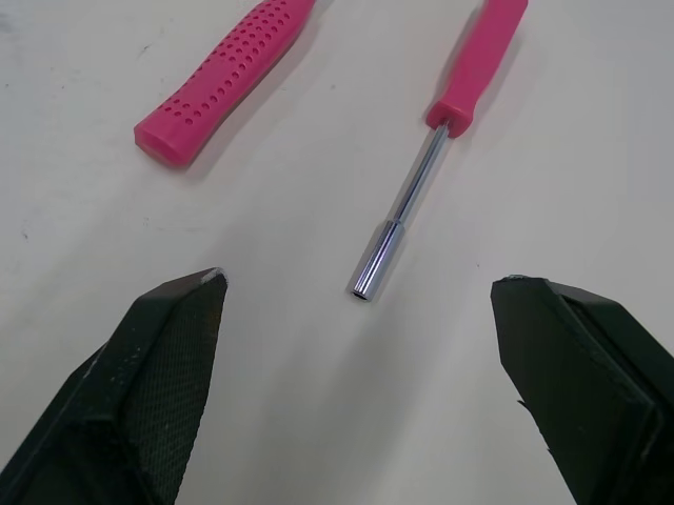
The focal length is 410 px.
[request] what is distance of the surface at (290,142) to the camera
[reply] ~0.166 m
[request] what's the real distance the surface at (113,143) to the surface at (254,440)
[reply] ~0.117 m
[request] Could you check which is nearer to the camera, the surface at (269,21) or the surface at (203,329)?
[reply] the surface at (203,329)
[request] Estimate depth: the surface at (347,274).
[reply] ~0.154 m
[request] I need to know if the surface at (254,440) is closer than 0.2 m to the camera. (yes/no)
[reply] yes
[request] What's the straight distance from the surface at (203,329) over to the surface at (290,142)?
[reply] ~0.102 m
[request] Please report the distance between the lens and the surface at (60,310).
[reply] ~0.132 m
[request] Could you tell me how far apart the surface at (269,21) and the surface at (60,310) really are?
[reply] ~0.134 m
